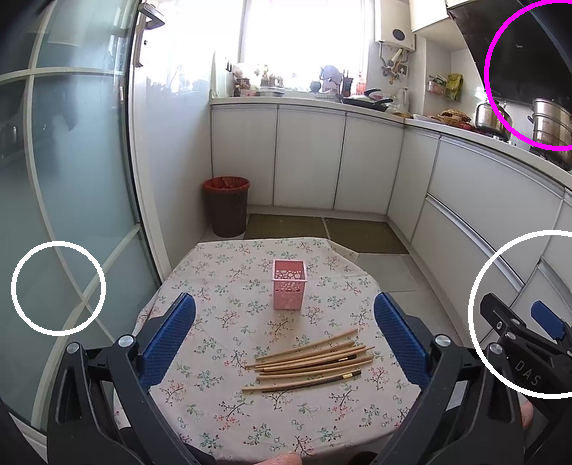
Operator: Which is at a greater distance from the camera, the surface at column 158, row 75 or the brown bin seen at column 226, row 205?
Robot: the brown bin seen at column 226, row 205
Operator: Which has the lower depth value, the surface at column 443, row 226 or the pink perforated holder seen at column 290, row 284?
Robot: the pink perforated holder seen at column 290, row 284
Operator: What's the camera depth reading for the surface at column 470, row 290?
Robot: 0.621 m
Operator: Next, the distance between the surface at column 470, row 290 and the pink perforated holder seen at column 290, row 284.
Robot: 0.748 m
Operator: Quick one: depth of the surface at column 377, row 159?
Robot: 1.266 m
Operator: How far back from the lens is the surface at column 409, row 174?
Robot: 1.144 m
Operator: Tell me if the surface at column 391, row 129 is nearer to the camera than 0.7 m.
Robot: no
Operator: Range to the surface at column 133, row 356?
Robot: 0.056 m
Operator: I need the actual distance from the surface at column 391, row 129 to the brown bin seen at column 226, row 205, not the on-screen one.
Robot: 1.094 m
